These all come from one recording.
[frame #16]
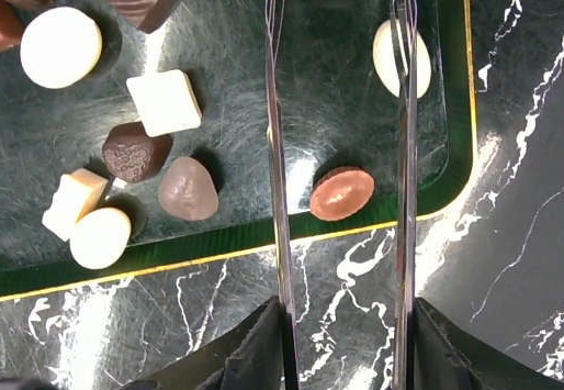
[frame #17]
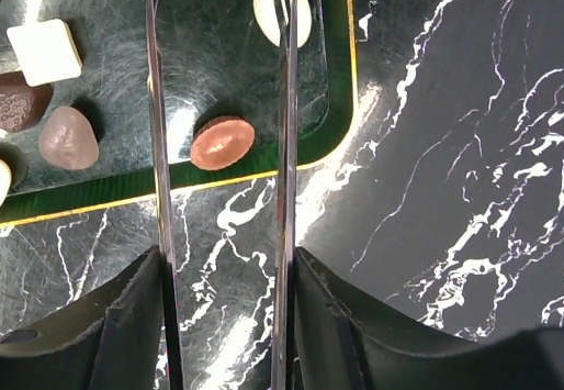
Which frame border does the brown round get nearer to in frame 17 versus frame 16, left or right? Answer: Left
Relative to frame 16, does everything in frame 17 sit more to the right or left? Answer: Left
